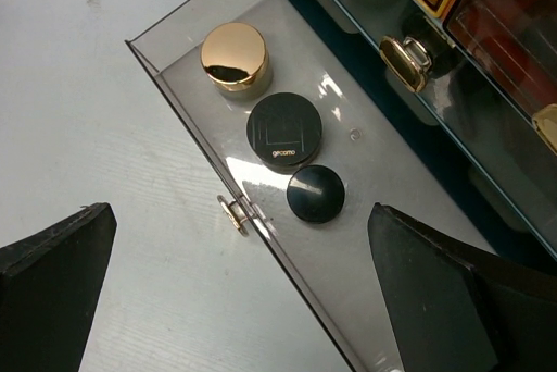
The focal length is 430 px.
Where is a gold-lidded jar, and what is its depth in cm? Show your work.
Position in the image: (236, 54)
Endpoints: (208, 76), (266, 47)
Apparent span = √((266 - 208)² + (76 - 47)²) = 65 px
True span ≈ 5.3 cm
Depth = focal length · true span / apparent span = 430 · 5.3 / 65 = 35.1 cm
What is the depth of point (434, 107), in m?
0.280
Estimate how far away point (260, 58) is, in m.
0.348
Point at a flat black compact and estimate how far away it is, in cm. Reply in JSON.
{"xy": [285, 129], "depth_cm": 35.0}
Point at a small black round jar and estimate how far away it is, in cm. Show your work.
Position in the image: (316, 195)
Endpoints: (315, 165), (315, 223)
Apparent span = 223 - 165 = 58 px
True span ≈ 4.5 cm
Depth = focal length · true span / apparent span = 430 · 4.5 / 58 = 33.4 cm
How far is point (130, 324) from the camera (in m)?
0.364
